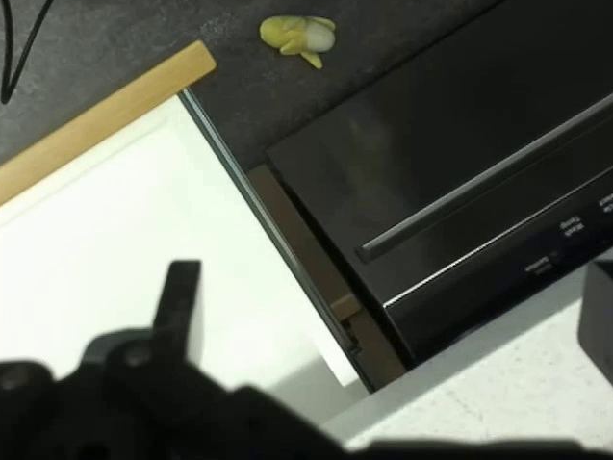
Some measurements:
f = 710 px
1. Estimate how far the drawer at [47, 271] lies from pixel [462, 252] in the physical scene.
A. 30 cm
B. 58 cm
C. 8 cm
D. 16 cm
A.
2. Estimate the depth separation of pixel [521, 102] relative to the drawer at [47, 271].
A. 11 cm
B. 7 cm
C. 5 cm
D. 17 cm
D.
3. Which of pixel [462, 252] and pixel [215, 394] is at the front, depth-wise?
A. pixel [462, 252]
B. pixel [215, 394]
B.
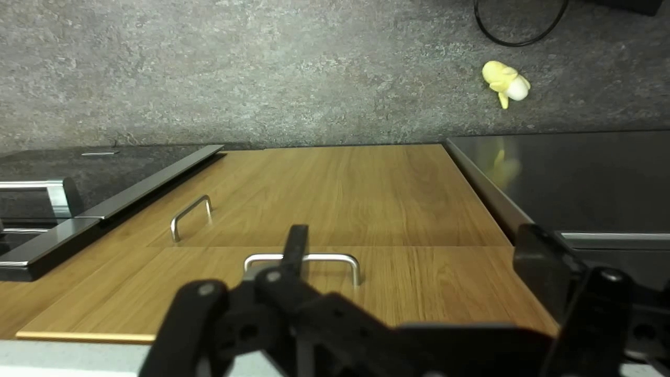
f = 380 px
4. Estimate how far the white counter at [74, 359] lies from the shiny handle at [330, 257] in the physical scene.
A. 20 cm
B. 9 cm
A.
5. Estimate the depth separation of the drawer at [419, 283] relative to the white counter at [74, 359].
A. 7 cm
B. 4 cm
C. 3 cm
A.
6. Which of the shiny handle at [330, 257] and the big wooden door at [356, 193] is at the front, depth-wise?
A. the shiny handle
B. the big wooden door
A.
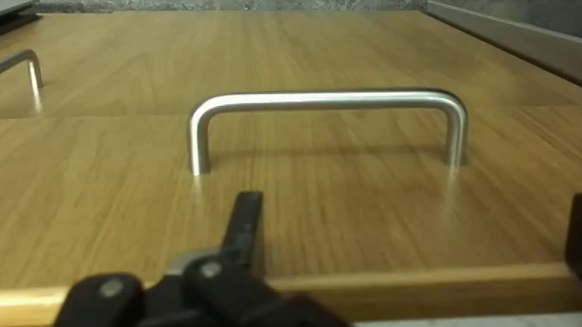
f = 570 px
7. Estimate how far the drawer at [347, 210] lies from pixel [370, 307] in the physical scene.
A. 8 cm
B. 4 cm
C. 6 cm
B.
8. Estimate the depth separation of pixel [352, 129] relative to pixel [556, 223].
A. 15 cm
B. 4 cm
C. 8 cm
C.
